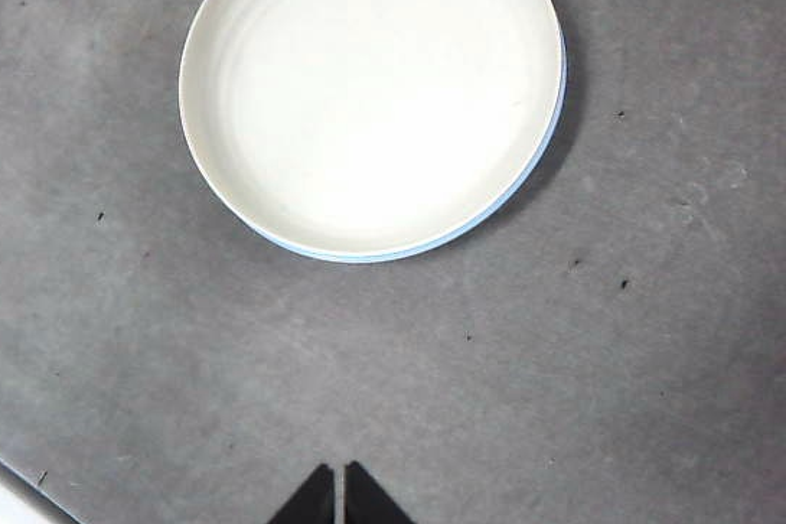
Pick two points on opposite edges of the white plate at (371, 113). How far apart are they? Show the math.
Physical span ≈ 20.3 cm
Edges: (182, 124), (555, 124)
Apparent span = 555 − 182 = 373 px
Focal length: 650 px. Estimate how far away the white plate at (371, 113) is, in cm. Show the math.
Depth = focal length × physical span ÷ apparent span = 650 × 20.3 ÷ 373 = 35.4 cm
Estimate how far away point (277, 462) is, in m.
0.341
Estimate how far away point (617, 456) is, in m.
0.302
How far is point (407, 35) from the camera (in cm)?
37.1
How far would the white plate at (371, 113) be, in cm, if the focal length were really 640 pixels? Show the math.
Depth = focal length × physical span ÷ apparent span = 640 × 20.3 ÷ 373 = 34.8 cm
